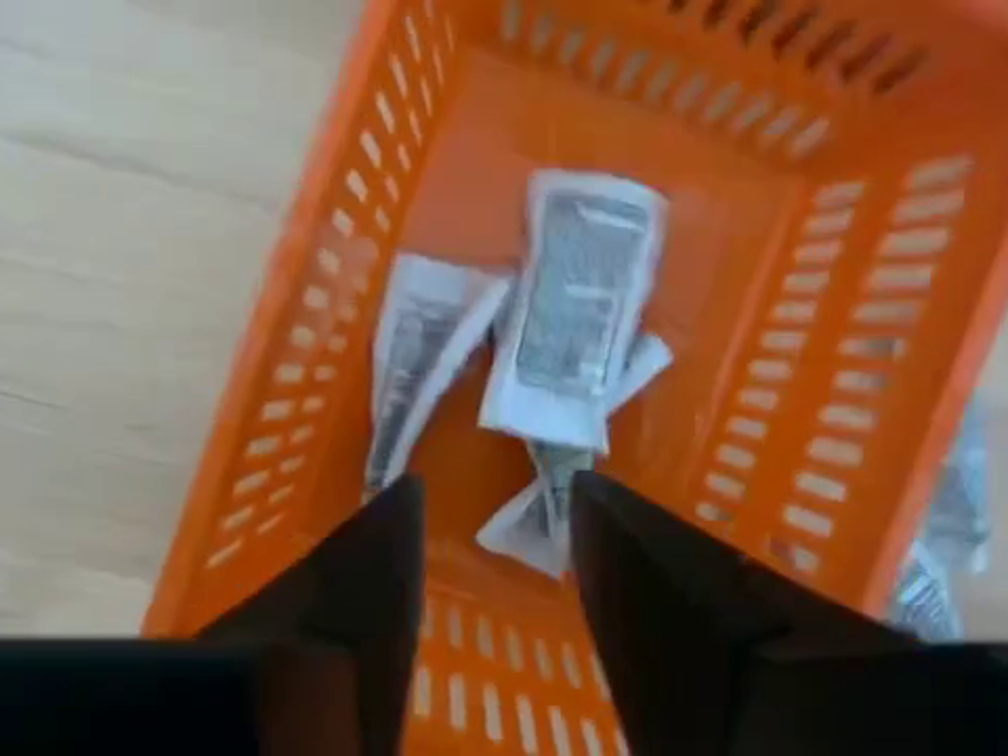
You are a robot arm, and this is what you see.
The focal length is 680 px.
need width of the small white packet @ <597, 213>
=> roughly 1.1 in
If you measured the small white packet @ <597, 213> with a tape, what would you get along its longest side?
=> roughly 2.3 in
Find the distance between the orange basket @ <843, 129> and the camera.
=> roughly 5.5 in
